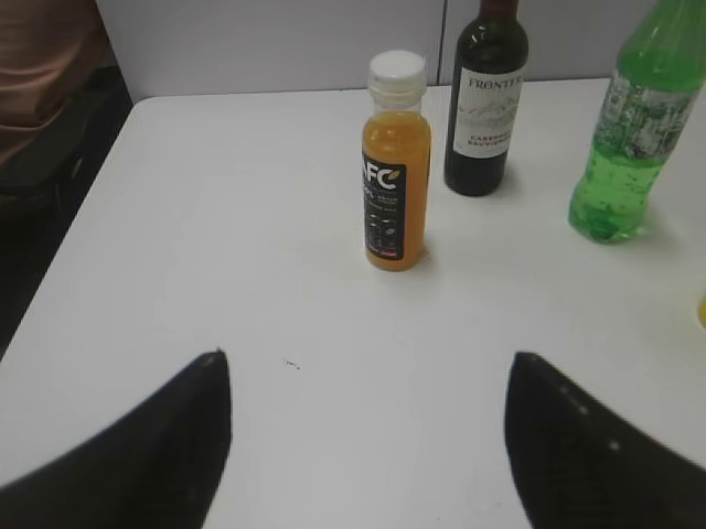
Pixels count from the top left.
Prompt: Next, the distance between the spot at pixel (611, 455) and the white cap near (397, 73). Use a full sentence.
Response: Between the spot at pixel (611, 455) and the white cap near (397, 73), the distance is 30.5 centimeters.

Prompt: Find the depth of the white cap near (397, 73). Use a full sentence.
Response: The depth of the white cap near (397, 73) is 34.8 centimeters.

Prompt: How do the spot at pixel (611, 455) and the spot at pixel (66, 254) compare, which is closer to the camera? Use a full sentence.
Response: The spot at pixel (611, 455) and the spot at pixel (66, 254) differ in depth, and the closer of them is the spot at pixel (611, 455).

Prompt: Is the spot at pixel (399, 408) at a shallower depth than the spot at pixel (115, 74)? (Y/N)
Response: Y

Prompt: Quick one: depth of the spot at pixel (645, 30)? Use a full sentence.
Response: Measured from the camera, the spot at pixel (645, 30) is 37.6 centimeters away.

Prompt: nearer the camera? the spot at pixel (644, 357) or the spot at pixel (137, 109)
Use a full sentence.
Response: Of the spot at pixel (644, 357) and the spot at pixel (137, 109), nearest the camera position is the spot at pixel (644, 357).

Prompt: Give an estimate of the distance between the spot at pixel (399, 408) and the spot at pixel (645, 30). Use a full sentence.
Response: The straight-line distance between the spot at pixel (399, 408) and the spot at pixel (645, 30) is 31.3 centimeters.

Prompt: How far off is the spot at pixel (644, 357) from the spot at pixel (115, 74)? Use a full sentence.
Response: The spot at pixel (644, 357) lies at a distance from the spot at pixel (115, 74) of about 70.6 centimeters.

